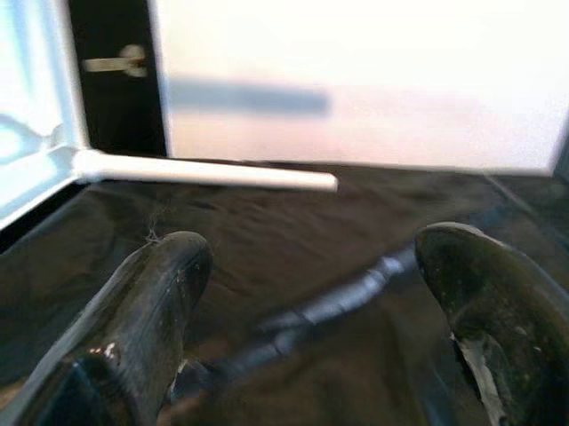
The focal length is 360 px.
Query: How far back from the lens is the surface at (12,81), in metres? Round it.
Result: 0.38 metres
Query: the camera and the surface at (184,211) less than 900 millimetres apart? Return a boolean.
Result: true
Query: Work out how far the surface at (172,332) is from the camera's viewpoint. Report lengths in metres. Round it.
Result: 0.07 metres
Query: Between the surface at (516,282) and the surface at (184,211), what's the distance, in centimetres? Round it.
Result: 43 centimetres
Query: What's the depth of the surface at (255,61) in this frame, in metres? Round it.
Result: 0.65 metres
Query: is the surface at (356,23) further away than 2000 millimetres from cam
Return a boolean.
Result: false
